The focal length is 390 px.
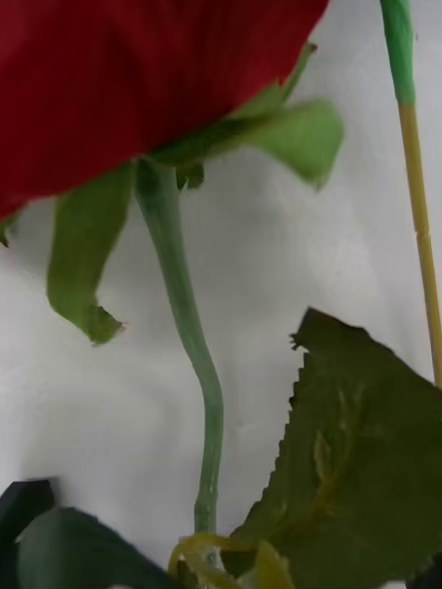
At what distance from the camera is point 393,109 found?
10.6cm

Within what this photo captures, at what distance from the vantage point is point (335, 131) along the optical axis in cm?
10.4

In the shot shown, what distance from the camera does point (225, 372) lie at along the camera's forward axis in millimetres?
108

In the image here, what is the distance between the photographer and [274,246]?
10.6 centimetres

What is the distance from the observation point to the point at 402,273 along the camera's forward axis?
11.3 centimetres

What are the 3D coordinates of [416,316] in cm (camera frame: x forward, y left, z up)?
(11.6, -5.8, -0.6)

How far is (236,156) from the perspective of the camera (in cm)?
10.1

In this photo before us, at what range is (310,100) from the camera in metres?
0.102

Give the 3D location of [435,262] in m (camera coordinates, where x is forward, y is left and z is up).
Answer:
(0.114, -0.063, 0.009)

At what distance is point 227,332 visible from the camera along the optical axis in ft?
0.350

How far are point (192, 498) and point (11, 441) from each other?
5.1cm

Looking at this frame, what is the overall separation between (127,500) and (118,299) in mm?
56

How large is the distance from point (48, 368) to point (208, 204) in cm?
5.9

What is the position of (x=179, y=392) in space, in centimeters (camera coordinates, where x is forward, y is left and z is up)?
(10.7, 1.1, -2.7)

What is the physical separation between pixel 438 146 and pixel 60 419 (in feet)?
0.419

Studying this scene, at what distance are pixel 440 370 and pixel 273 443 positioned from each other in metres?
0.056

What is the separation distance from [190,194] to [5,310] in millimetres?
54

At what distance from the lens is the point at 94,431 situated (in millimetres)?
104
